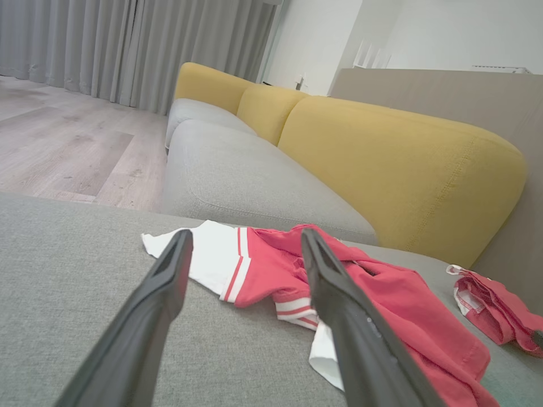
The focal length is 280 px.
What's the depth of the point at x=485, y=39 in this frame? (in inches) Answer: 48.6 in.
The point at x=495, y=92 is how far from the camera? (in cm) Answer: 96.8 cm.
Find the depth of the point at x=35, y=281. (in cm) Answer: 20.3 cm.
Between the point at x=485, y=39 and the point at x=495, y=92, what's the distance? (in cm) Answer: 45.3 cm.
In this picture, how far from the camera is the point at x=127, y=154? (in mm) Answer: 1651 mm.
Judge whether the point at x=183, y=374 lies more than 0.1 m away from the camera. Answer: Yes.
